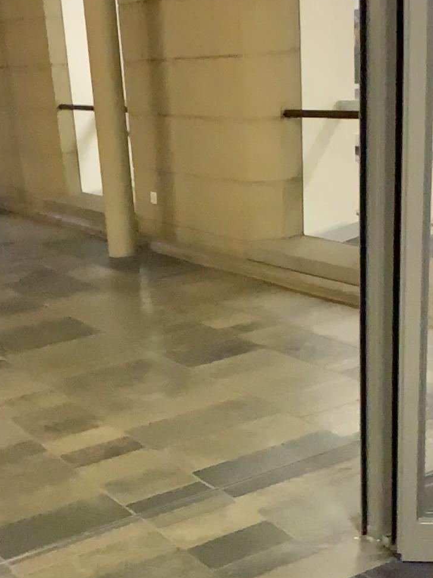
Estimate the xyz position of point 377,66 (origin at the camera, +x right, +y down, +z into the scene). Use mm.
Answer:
(386, -532, 2364)

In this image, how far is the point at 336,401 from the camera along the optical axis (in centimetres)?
382

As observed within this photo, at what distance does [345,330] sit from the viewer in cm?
485

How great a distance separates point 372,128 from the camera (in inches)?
96.0

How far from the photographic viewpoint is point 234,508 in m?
2.95

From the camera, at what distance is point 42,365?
4470 millimetres

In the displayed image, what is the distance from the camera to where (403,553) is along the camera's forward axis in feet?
8.55

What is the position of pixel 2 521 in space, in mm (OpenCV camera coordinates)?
(-691, 750, 2956)

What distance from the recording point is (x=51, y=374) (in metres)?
4.34

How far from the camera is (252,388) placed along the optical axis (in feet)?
13.2

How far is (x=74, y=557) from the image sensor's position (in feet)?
8.87
